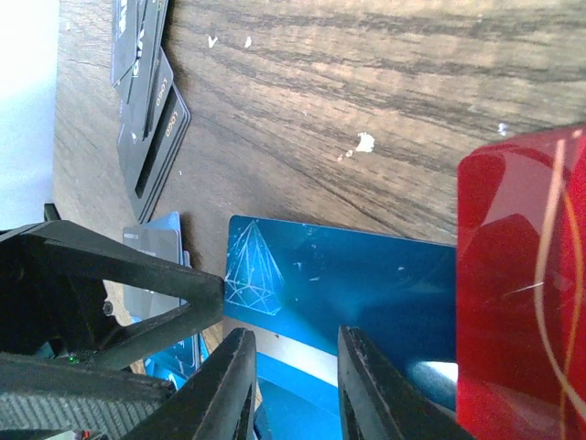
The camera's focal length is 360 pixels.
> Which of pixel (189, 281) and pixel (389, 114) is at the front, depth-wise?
pixel (389, 114)
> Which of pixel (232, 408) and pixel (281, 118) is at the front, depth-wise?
pixel (232, 408)
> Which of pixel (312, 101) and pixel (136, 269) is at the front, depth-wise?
pixel (312, 101)
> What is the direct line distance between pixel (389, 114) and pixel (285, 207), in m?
0.046 metres
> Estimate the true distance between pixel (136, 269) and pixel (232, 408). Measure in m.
0.074 metres
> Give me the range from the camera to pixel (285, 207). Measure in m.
0.120 metres
